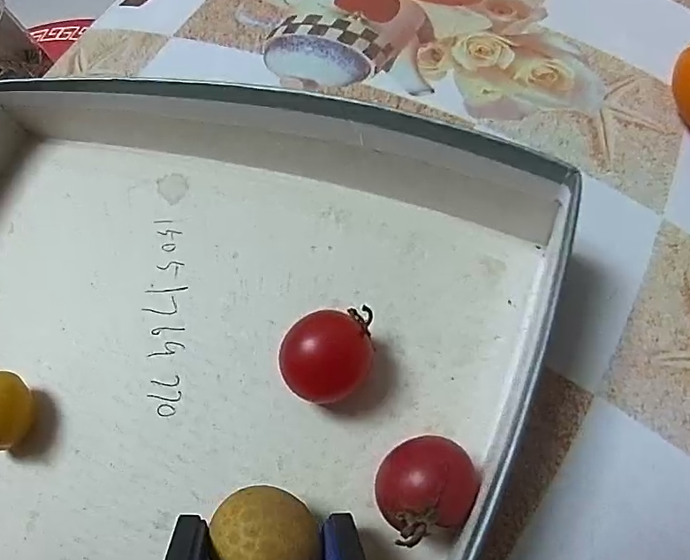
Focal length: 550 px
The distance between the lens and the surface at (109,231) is 16.8 cm.
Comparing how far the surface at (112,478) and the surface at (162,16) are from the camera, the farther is the surface at (162,16).
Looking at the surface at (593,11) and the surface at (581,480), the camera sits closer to the surface at (581,480).
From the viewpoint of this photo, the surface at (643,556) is 11.2 cm away.
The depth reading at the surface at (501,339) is 13.9 cm.
